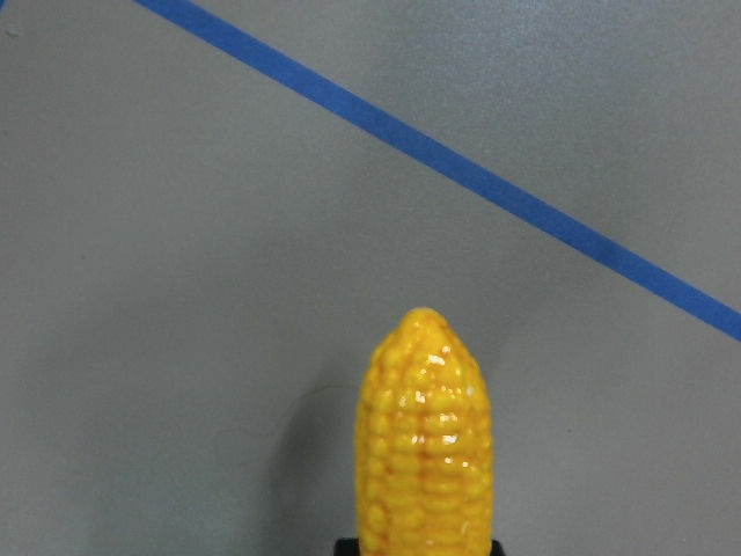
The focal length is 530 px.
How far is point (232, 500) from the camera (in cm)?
22.5
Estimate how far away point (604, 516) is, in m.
0.231
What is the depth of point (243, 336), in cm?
21.6
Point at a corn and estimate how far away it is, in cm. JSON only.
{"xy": [423, 425], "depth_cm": 12.5}
